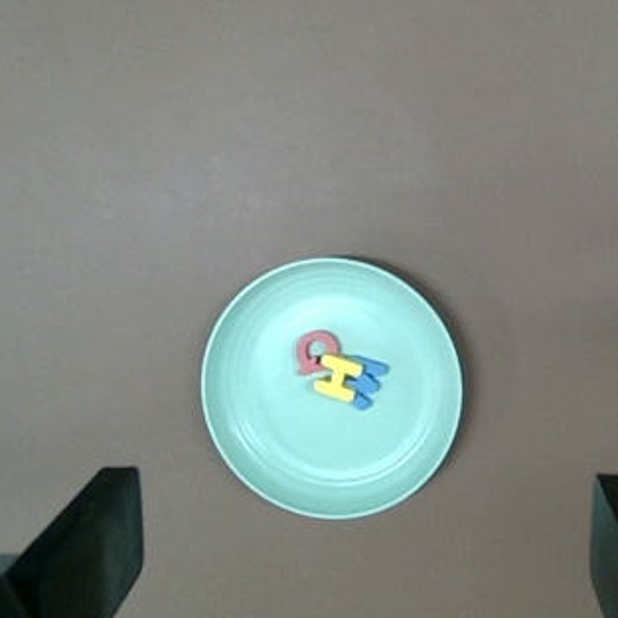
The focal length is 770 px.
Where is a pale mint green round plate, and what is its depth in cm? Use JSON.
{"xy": [320, 457], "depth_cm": 59.8}
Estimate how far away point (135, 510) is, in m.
0.149
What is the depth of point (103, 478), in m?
0.142
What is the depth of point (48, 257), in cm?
61.6
